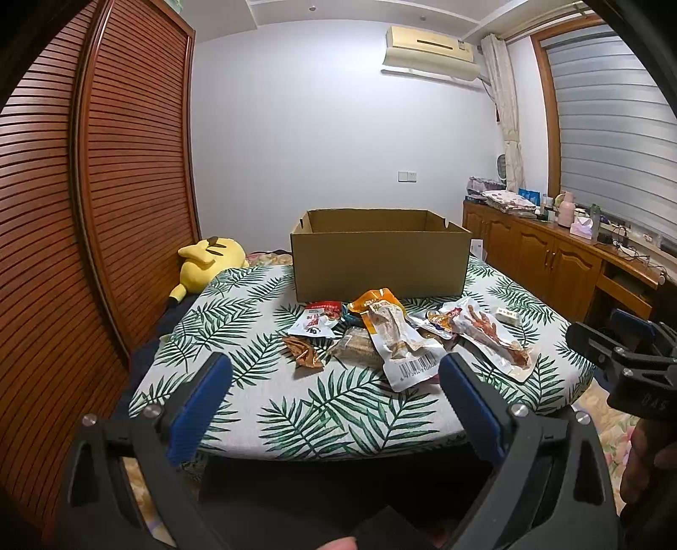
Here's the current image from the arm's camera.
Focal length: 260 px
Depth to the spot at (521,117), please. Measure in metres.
1.51
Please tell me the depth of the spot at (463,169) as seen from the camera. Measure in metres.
2.10
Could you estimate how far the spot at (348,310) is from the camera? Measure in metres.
0.37
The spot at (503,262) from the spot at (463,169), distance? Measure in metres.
0.99
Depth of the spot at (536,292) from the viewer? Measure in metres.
1.36
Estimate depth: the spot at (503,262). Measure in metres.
1.72
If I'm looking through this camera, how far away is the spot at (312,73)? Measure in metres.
1.66
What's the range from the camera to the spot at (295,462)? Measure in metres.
0.20
